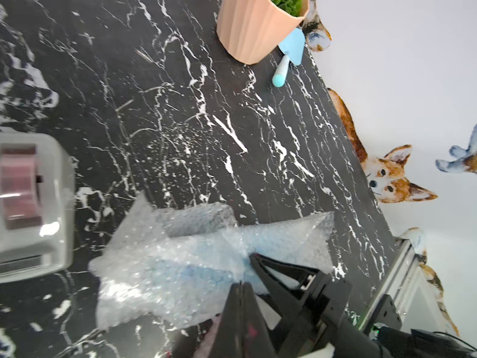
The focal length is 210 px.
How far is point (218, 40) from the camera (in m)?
0.389
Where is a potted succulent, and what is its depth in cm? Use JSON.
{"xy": [255, 23], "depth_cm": 31.9}
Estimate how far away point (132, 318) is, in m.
0.221
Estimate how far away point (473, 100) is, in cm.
42.0
